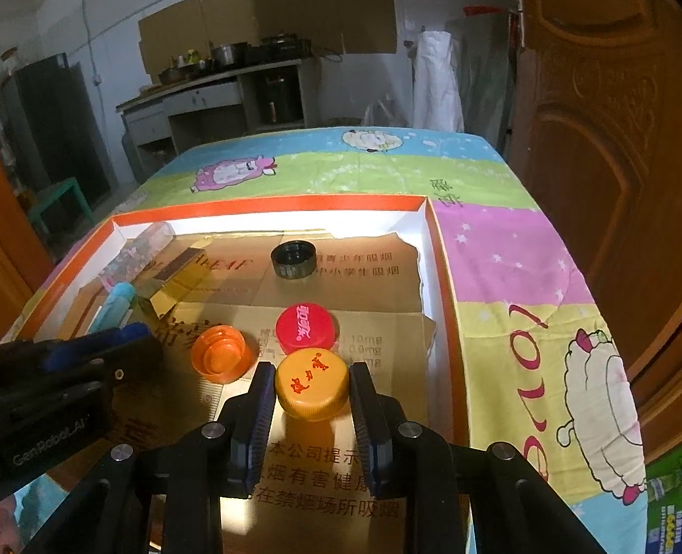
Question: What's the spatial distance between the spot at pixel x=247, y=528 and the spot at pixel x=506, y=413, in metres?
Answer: They're about 0.133 metres apart.

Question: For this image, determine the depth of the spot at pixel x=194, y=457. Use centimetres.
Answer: It's 6.1 centimetres away.

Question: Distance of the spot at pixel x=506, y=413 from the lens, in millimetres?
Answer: The camera is 128 millimetres from the spot at pixel x=506, y=413.

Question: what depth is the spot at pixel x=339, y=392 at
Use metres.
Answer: Estimated at 0.111 metres.

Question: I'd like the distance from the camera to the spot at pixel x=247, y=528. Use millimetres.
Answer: 94 millimetres, roughly.

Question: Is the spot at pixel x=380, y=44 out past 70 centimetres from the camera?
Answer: yes

